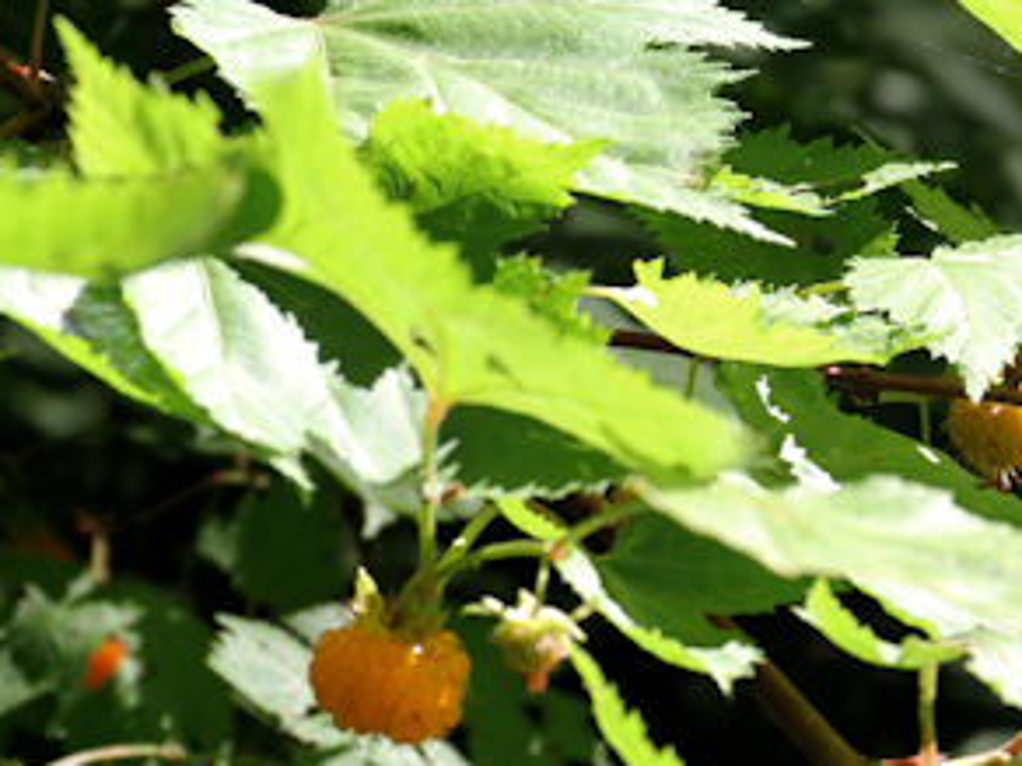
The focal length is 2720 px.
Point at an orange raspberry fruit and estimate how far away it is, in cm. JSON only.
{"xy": [390, 680], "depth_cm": 24.4}
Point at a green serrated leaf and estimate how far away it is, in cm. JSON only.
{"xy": [512, 64], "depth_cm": 25.9}
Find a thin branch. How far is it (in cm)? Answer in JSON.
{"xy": [820, 743], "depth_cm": 26.5}
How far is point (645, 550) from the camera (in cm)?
24.7
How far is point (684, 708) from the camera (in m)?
0.442
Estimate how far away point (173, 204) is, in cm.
18.1
